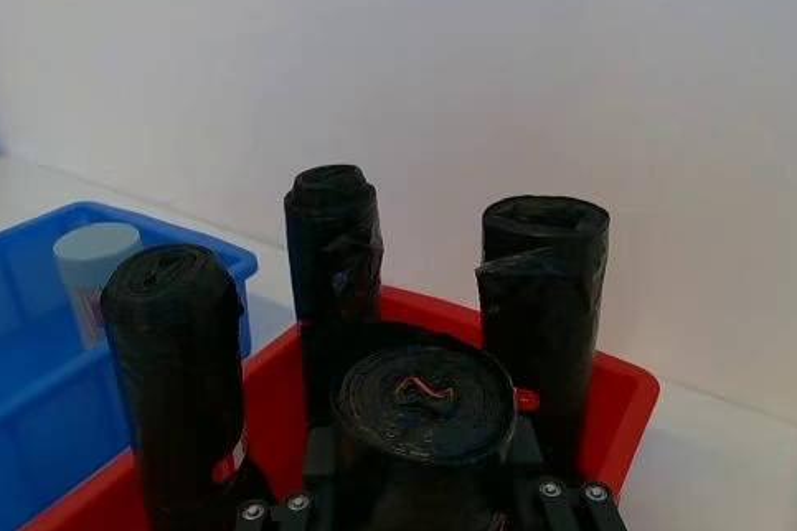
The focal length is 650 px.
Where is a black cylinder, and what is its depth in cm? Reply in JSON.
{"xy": [170, 302], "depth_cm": 19.3}
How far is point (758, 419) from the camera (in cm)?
38.0
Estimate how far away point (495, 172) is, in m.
0.419
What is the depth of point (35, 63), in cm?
65.4
